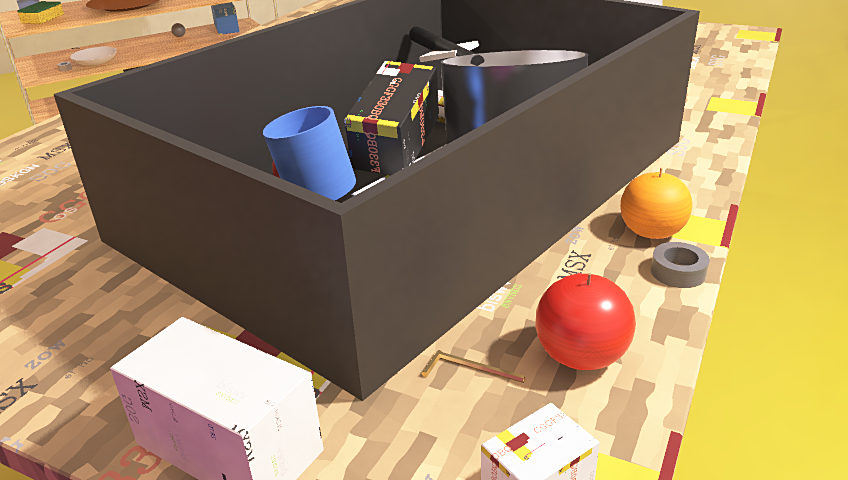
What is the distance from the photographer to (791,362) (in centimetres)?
148.7

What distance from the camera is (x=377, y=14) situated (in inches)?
39.20

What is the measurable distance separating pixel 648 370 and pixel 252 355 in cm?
31.5

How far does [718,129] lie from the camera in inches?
38.59

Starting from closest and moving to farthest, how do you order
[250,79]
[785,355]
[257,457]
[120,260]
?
1. [257,457]
2. [120,260]
3. [250,79]
4. [785,355]

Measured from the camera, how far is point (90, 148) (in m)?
0.70

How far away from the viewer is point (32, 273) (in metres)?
0.75

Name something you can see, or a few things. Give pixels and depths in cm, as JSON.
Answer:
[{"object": "tile", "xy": [447, 53], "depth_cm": 94.1}, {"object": "hex key", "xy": [472, 365], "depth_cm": 59.6}]

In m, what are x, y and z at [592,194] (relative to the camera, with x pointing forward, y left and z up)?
(0.789, -0.184, 0.050)

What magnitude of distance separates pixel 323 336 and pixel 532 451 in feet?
0.63

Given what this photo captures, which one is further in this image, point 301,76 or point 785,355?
point 785,355

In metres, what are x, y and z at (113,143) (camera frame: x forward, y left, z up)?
(0.664, 0.285, 0.089)

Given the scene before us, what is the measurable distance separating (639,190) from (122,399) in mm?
508

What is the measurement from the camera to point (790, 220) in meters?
1.96

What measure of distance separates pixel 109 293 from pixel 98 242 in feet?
0.35

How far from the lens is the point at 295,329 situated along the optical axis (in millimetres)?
591

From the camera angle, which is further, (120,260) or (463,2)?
(463,2)

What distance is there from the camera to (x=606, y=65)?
0.71 m
